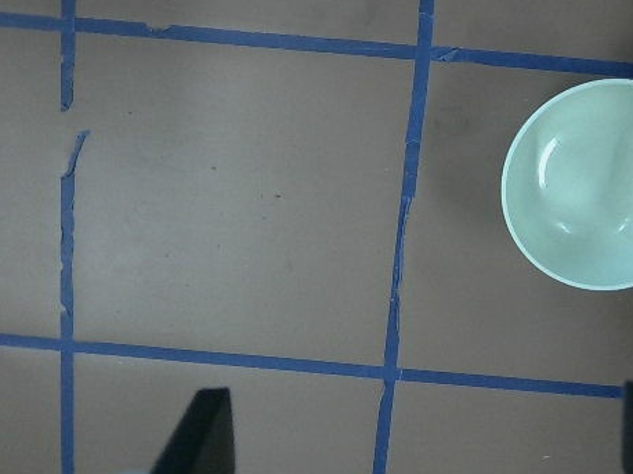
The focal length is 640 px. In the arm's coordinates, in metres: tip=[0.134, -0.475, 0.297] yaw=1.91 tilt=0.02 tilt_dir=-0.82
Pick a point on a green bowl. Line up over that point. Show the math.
Green bowl: pixel (611, 167)
Where the gripper would land: (400, 197)
Offset right in the picture ~ 0.148 m
Offset up in the picture ~ 0.019 m
Picture right, in the arm's axes = (cos(yaw), sin(yaw)) = (cos(1.91), sin(1.91)) = (-0.333, 0.943)
Picture up, in the arm's axes = (-sin(yaw), cos(yaw)) = (-0.943, -0.333)
Move = offset right * picture right + offset up * picture up = 0.148 * (-0.333, 0.943) + 0.019 * (-0.943, -0.333) = (-0.067, 0.133) m
Target = tip + move = (0.134, -0.475) + (-0.067, 0.133) = (0.067, -0.342) m
Distance to move = sqrt((-0.067)**2 + 0.133**2) = 0.149 m
Lined up before moving (within 0.02 m)? 0.149 >= 0.02, so no
